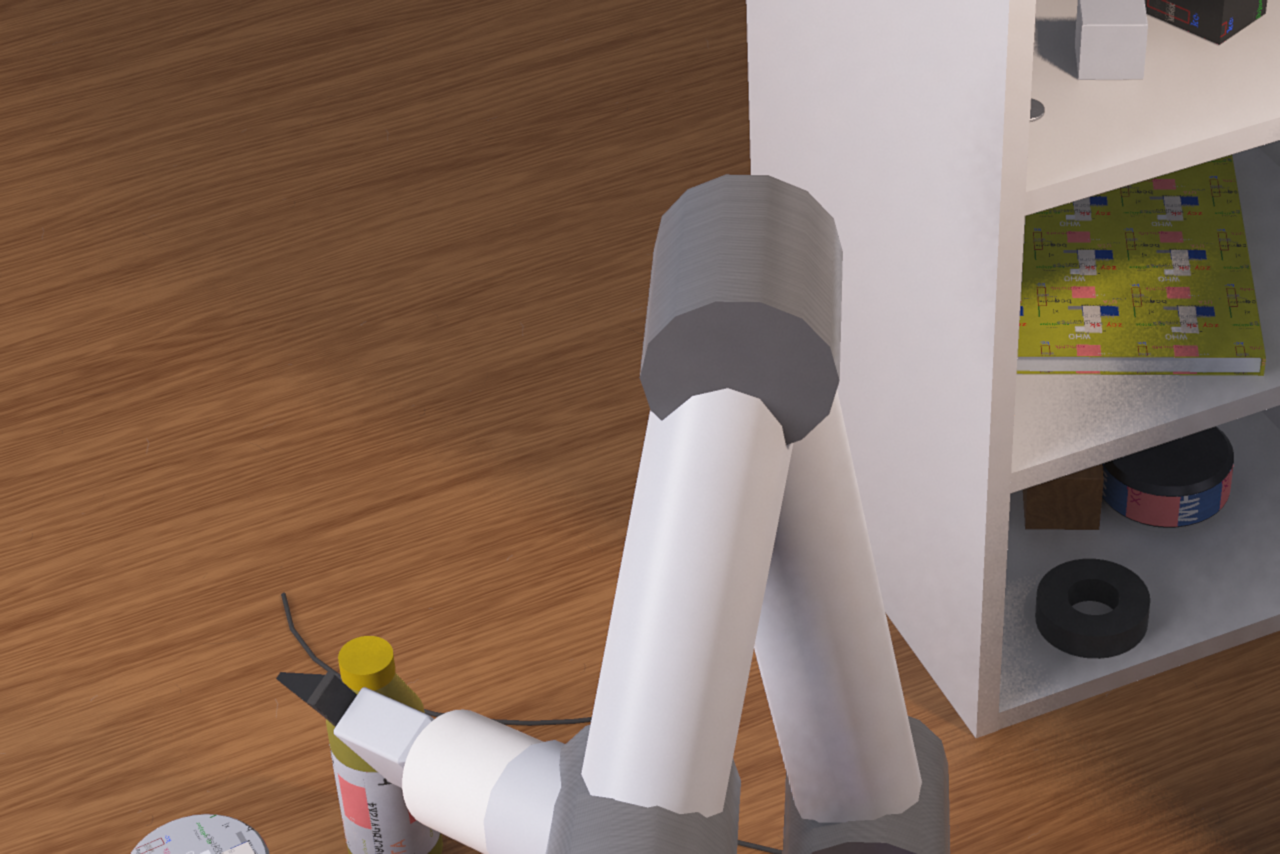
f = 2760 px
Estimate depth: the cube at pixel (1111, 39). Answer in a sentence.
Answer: That's 1.46 meters.
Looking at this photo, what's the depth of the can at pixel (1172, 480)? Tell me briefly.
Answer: Around 1.74 meters.
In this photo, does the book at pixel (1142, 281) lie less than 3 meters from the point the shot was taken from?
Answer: Yes
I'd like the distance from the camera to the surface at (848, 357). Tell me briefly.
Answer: Roughly 1.66 meters.
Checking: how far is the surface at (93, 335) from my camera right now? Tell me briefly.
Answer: Estimated at 1.99 meters.
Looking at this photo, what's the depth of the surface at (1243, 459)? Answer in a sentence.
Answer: Its depth is about 1.81 meters.
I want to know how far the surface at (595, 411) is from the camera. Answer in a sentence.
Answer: It's 1.90 meters away.
